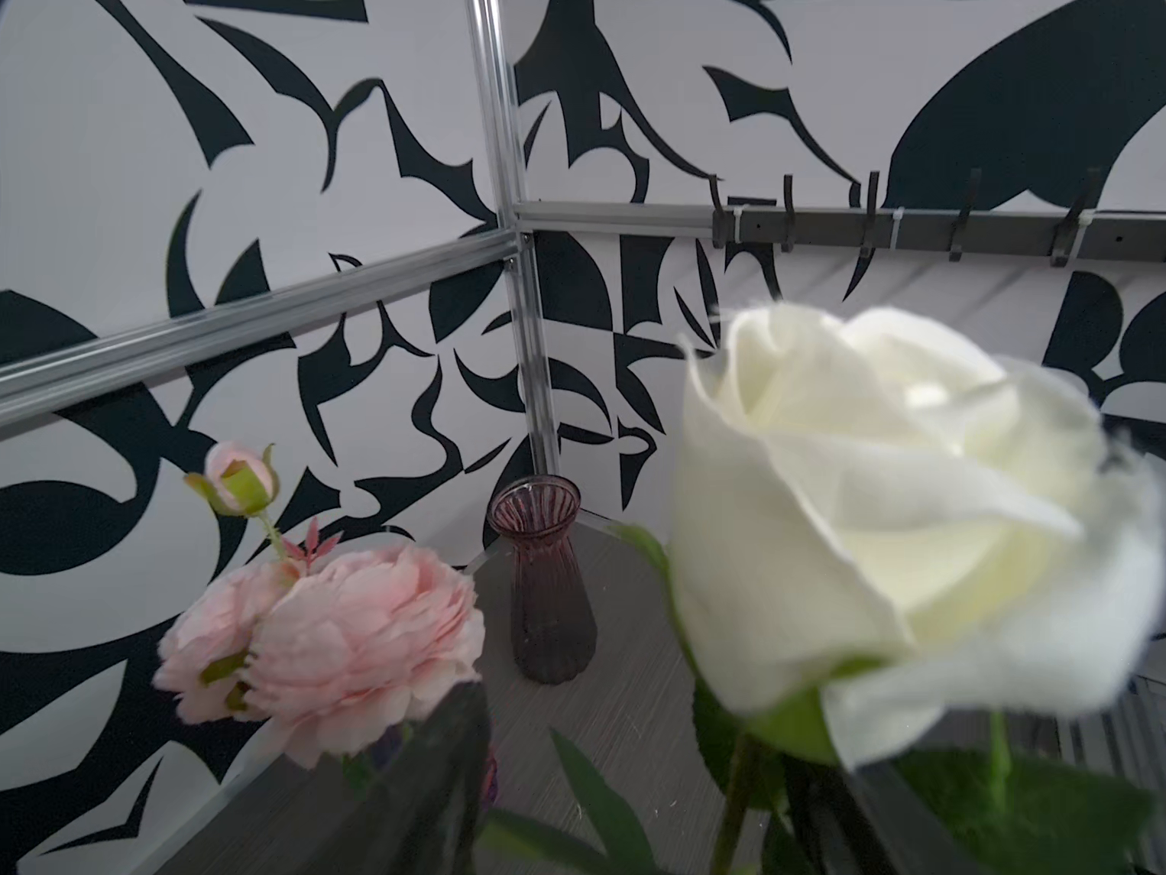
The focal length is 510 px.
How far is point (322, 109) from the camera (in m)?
0.50
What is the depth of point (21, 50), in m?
0.34
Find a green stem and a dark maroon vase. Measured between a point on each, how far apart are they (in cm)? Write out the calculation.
Green stem: pixel (725, 846), depth: about 10.7 cm
Dark maroon vase: pixel (531, 511), depth: about 53.9 cm
Offset across the image: about 12.3 cm
Depth offset = 53.9 - 10.7 = 43.2 cm
Total distance = sqrt(offset across the image^2 + depth offset^2) = sqrt(12.3^2 + 43.2^2) = 44.9 cm
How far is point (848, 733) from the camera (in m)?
0.07
